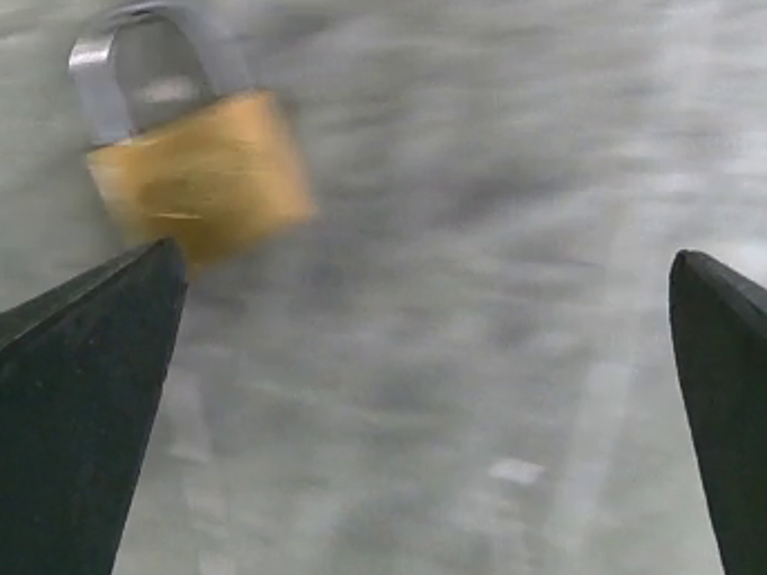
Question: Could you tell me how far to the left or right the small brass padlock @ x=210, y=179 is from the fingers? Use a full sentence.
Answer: With respect to the gripper tips, the lateral displacement of the small brass padlock @ x=210, y=179 is 4.8 centimetres left.

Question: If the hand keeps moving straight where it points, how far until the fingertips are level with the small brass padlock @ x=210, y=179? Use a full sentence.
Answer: The small brass padlock @ x=210, y=179 lies ahead of the gripper tips, along the gripper axis, by 3.6 centimetres.

